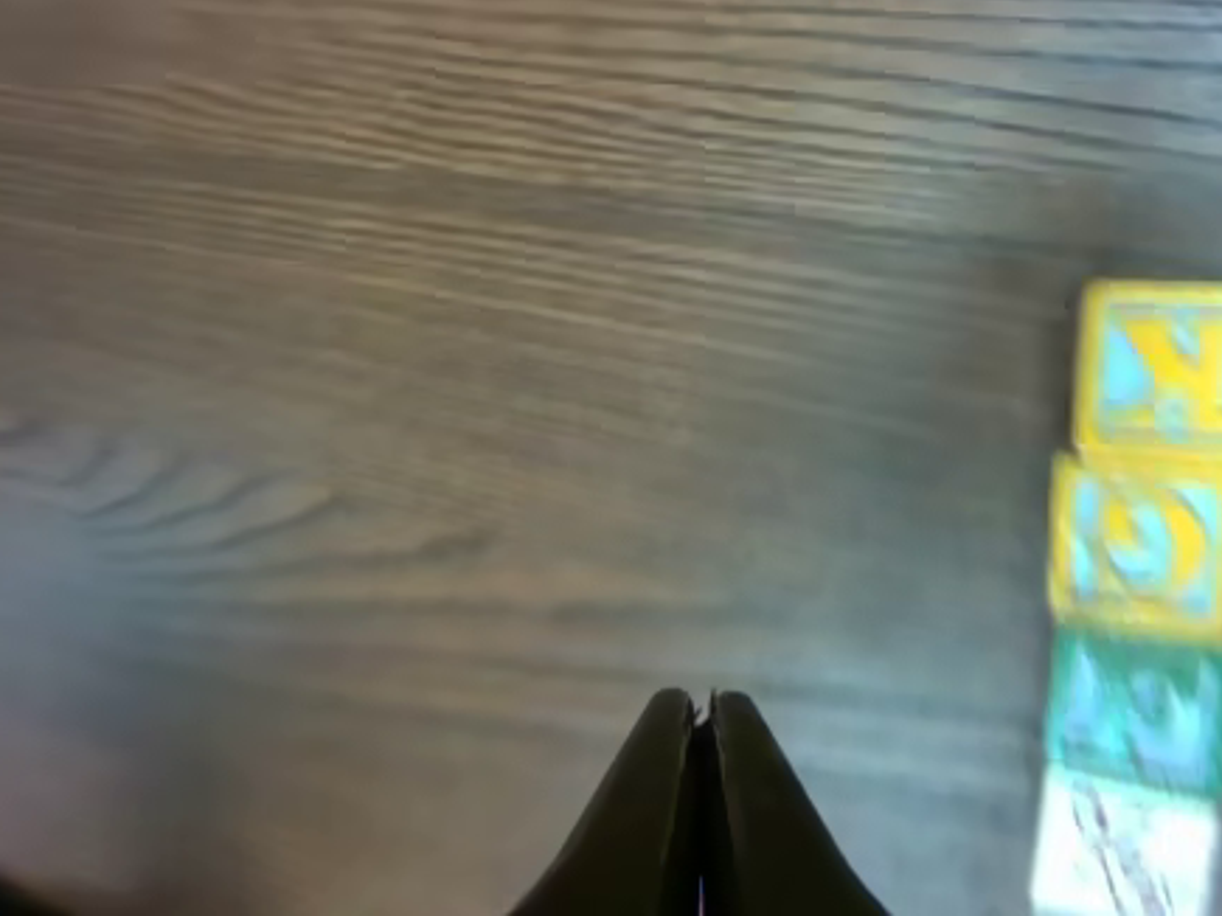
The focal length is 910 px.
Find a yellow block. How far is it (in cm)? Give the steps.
Location: (1150, 518)
Endpoints: (1141, 632), (1156, 461)
Span in the image = √((1156 − 1141)² + (632 − 461)²) = 172 px
True span ≈ 3.0 cm
Distance = focal length × true span / span in the image = 910 × 3.0 / 172 = 15.9 cm
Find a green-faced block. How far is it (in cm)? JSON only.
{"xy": [1144, 695], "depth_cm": 15.9}
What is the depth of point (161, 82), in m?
0.26
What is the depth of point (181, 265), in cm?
26.6
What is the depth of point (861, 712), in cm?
21.3
